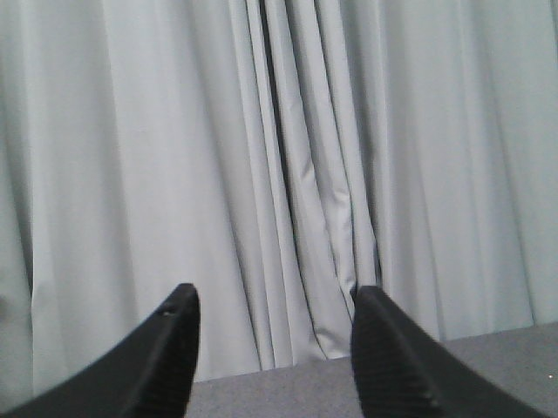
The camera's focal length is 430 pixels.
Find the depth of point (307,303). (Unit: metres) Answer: 0.780 m
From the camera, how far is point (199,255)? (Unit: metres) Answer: 0.728 m
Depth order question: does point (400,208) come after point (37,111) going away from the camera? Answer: yep
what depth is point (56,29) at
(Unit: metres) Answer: 0.683 m
